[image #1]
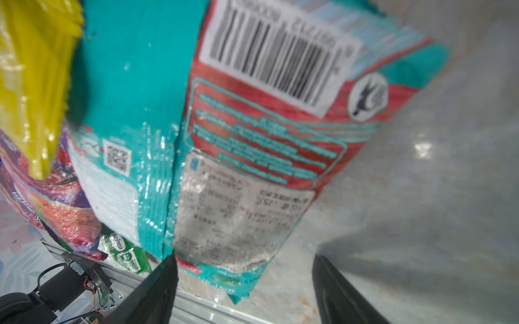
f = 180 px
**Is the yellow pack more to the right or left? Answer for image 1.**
left

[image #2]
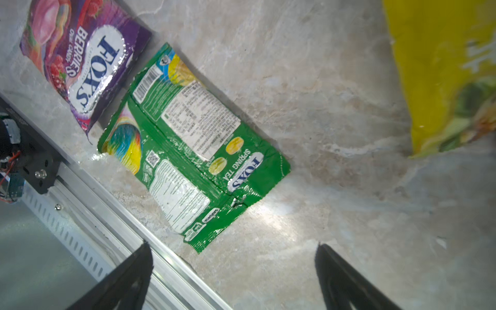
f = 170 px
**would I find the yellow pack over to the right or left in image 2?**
right

